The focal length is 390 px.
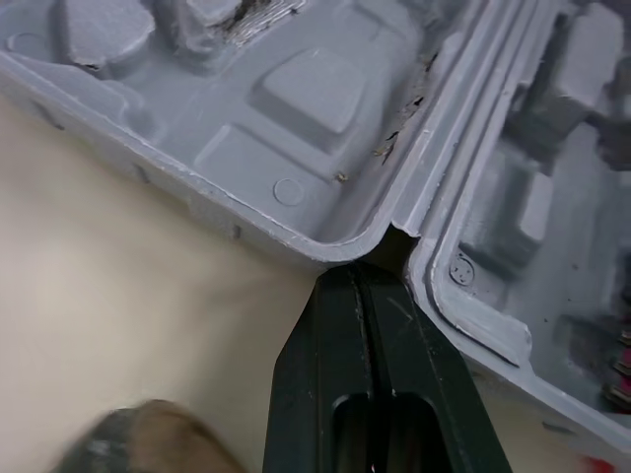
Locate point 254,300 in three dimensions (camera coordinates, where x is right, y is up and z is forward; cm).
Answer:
(-1.6, -1.6, 9.7)

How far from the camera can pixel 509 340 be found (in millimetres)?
77

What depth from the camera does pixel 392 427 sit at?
5.8cm

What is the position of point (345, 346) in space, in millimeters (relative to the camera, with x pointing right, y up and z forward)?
(4, -18, 63)

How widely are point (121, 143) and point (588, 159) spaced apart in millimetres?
150

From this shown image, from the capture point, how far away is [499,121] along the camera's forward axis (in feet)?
0.34

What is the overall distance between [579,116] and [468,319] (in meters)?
0.09

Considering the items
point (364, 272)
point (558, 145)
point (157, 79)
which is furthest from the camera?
point (558, 145)

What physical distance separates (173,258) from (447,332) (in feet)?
0.22

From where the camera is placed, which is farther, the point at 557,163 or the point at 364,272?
the point at 557,163

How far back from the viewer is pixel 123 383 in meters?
0.08

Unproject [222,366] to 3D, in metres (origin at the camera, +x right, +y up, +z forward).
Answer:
(-0.022, -0.030, 0.089)

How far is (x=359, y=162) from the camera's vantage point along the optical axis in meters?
0.11

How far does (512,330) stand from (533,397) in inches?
0.51

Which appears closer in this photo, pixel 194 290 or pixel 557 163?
pixel 194 290

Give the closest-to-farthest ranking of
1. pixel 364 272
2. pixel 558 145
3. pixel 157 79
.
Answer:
1. pixel 364 272
2. pixel 157 79
3. pixel 558 145

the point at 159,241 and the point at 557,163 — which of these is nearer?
the point at 159,241

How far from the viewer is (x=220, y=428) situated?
3.23 inches

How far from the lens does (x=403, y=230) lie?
0.08m

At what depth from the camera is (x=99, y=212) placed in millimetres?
96

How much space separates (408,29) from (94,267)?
127mm

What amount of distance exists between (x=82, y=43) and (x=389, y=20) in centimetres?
9.9

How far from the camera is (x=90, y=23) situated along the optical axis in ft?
0.29
